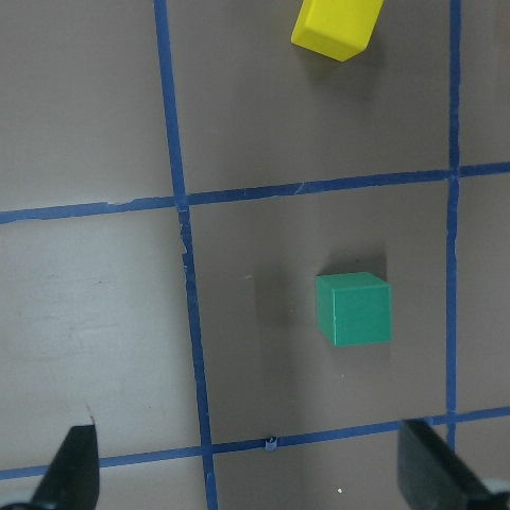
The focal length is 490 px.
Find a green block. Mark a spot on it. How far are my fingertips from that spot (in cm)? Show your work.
Where the fingertips would meet: at (244, 433), depth ≈ 16.0 cm
Green block: at (355, 300), depth ≈ 39.8 cm
Forward = object depth − fingertip depth = 39.8 − 16.0 = 23.8 cm
Right of the fingertips ≈ 10.8 cm
Down from the fingertips ≈ -2.3 cm
Distance = √(forward² + right² + down²) = √(23.8² + 10.8² + (-2.3)²) = 26.2 cm
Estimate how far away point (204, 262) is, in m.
0.434
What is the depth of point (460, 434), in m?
0.486
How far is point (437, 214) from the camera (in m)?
0.441
